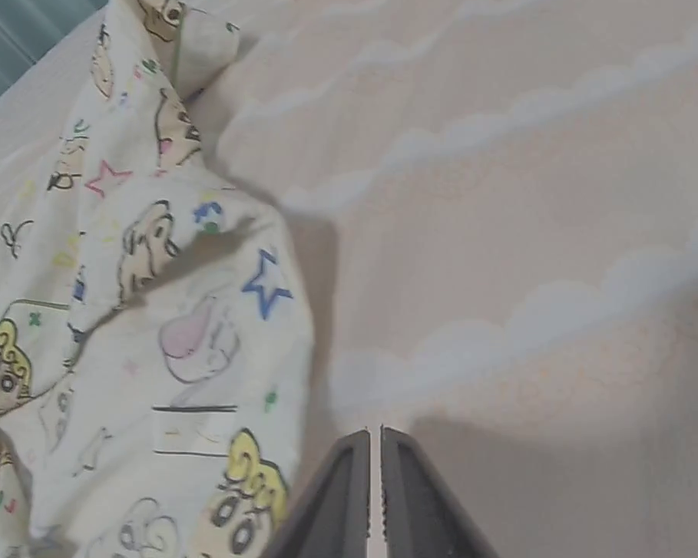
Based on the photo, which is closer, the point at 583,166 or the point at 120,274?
the point at 583,166

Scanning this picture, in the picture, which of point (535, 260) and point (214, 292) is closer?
point (535, 260)

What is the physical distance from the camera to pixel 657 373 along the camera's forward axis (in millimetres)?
84

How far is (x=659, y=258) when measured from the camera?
0.307 feet

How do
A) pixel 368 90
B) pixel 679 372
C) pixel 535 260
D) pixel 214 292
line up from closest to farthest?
pixel 679 372, pixel 535 260, pixel 214 292, pixel 368 90

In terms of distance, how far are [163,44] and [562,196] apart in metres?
0.228

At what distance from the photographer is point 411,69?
0.168 metres

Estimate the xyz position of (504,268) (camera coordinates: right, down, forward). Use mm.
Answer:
(46, -3, 113)

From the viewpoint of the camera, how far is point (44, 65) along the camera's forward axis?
81.2 centimetres

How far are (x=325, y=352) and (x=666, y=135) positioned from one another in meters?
0.135

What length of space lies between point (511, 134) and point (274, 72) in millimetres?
150

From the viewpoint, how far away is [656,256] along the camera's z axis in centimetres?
9.4

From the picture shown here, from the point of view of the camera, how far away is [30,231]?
0.220 m

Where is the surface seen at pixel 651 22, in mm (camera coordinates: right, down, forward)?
(133, -109, 124)

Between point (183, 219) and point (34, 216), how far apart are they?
168 millimetres

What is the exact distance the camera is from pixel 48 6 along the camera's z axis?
102.1 centimetres

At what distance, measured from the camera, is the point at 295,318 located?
0.402ft

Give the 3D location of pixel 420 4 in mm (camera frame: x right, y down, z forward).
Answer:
(40, -155, 191)

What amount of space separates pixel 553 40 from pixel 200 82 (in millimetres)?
204

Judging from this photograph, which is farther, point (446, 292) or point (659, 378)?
point (446, 292)

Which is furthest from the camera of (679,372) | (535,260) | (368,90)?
(368,90)

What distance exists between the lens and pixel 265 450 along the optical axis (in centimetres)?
10.4

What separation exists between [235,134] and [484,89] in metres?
0.128
